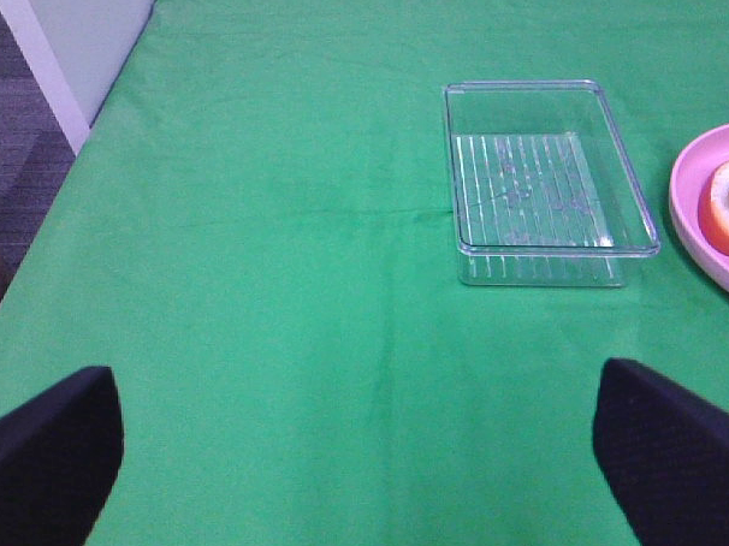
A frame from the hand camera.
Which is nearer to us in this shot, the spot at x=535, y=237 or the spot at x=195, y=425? The spot at x=195, y=425.
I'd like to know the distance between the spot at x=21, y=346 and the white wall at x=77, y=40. 296 mm.
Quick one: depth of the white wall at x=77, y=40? 542 mm.
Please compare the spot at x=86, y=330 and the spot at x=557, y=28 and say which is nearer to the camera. The spot at x=86, y=330.
